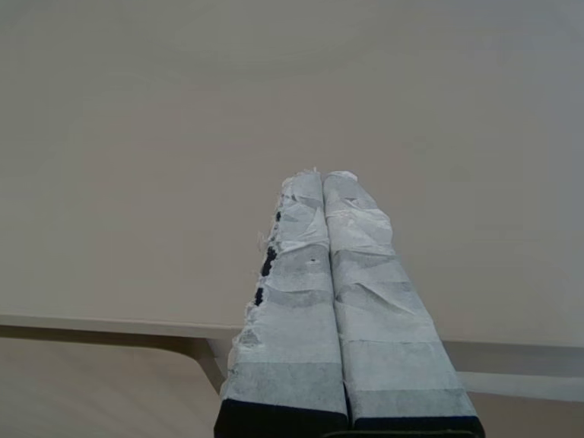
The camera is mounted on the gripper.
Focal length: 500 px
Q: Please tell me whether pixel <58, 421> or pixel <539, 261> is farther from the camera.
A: pixel <58, 421>
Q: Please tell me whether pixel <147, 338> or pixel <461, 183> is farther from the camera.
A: pixel <461, 183>
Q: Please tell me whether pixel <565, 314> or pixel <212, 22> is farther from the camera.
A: pixel <212, 22>
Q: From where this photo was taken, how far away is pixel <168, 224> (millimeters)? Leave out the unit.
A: 258
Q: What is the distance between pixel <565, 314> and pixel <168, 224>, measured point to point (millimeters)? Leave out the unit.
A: 197
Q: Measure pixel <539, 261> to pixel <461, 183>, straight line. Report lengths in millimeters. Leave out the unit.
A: 56
